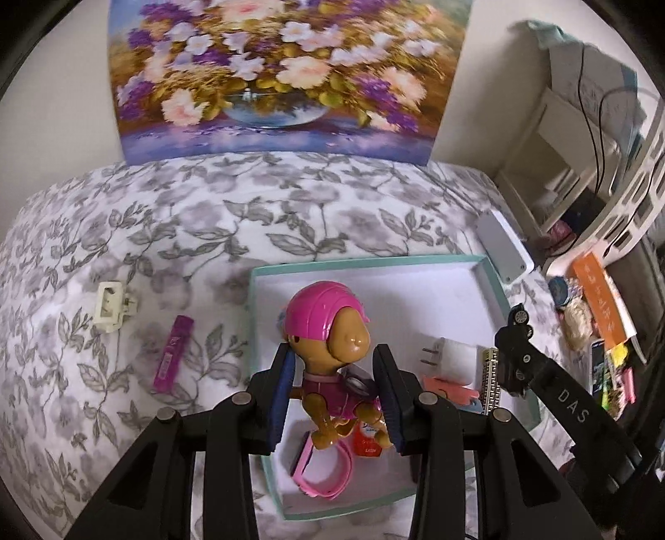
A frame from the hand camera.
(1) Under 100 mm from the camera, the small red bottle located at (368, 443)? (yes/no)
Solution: no
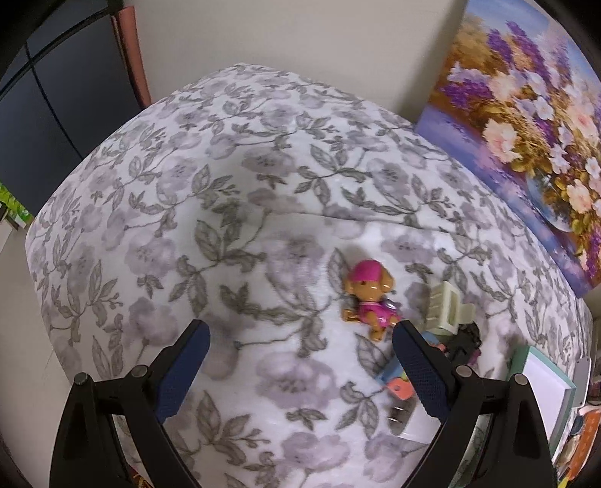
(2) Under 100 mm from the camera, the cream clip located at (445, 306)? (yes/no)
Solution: no
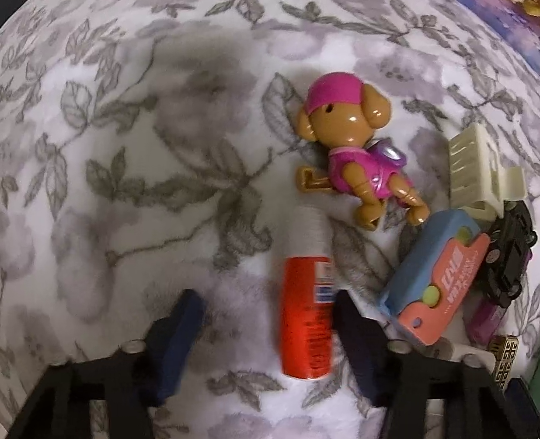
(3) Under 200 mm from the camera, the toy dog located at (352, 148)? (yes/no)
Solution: yes
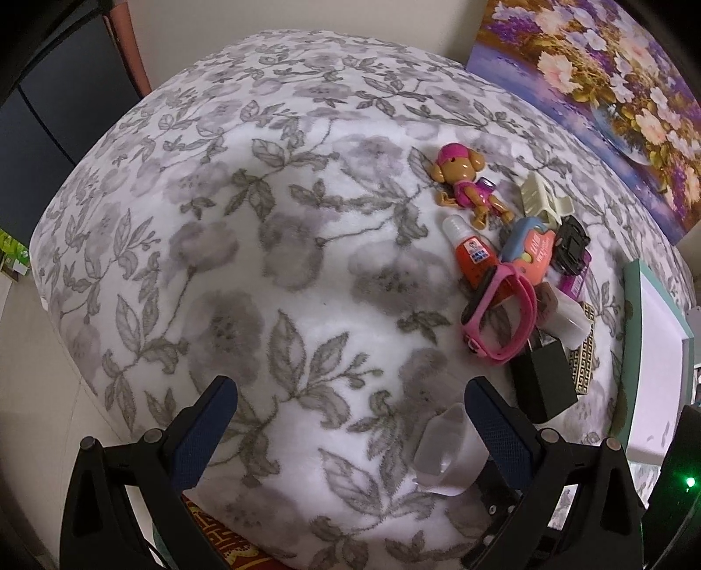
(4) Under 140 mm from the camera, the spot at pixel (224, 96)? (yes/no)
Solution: no
